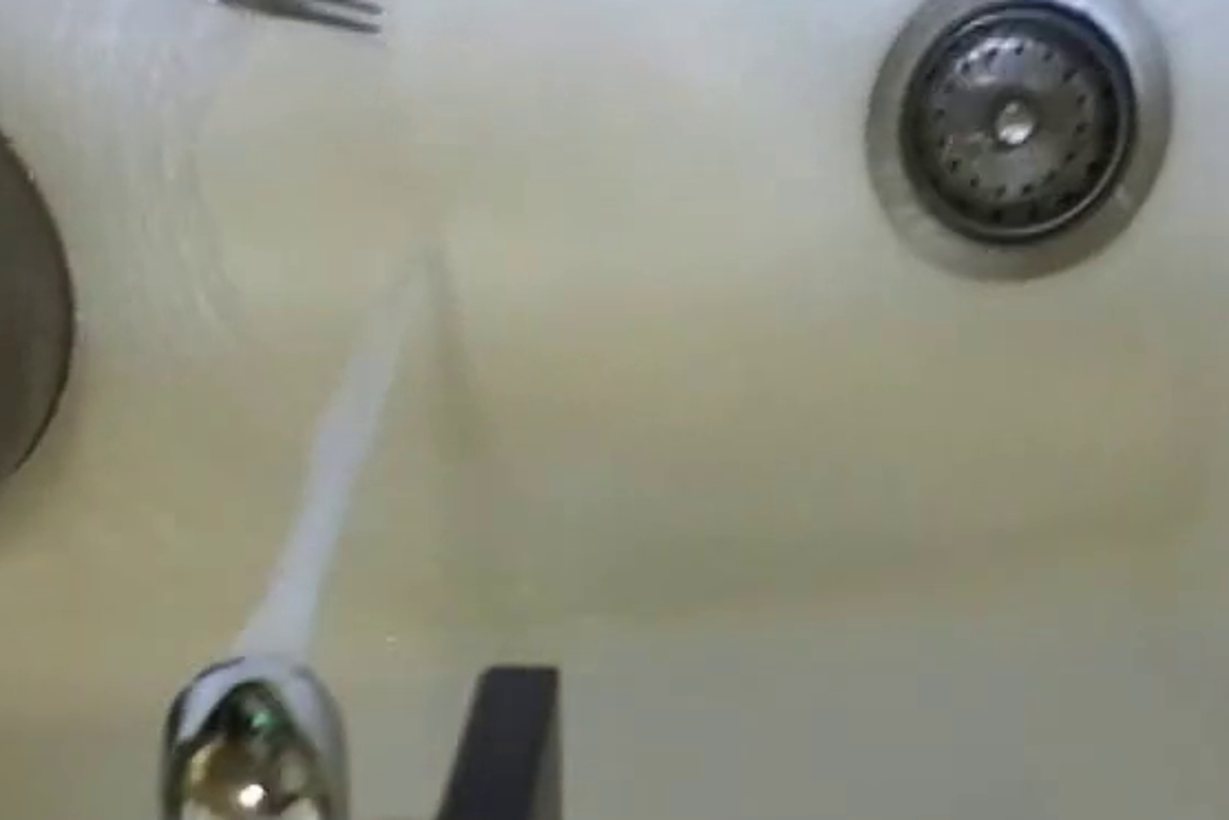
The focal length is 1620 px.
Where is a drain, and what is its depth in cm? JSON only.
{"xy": [1017, 122], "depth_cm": 58.5}
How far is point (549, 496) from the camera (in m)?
0.625
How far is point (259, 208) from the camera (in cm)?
57.5
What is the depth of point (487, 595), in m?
0.637
